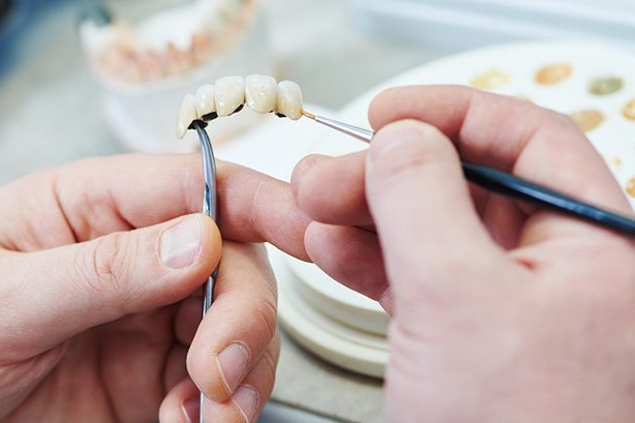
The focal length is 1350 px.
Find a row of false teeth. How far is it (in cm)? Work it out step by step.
Location: (238, 98)
Opposite edges: (179, 110), (301, 91)
Apparent size = sqrt((301 - 179)^2 + (110 - 91)^2) = 123 px
True size ≈ 3.1 cm
Distance from the camera = focal length * true size / apparent size = 1350 * 3.1 / 123 = 34.0 cm
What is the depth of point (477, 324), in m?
0.264
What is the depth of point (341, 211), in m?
0.303
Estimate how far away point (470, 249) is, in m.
0.266
